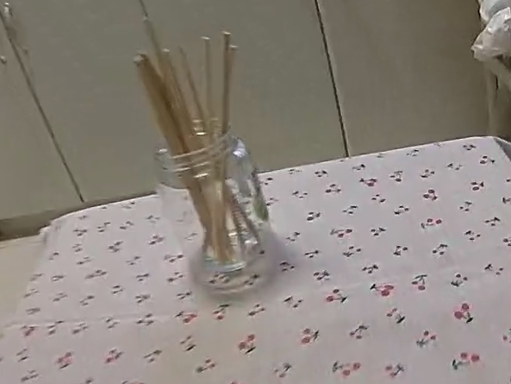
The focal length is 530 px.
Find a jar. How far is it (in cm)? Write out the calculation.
Location: (214, 205)
Edge pixels: (171, 226), (264, 202)
Apparent size = sqrt((264 - 171)**2 + (226 - 202)**2) = 96 px
True size ~ 8.3 cm
Distance from the camera = focal length * true size / apparent size = 530 * 8.3 / 96 = 45.8 cm
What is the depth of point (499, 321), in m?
0.34
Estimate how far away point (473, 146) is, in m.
0.52
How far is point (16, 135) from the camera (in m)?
1.32
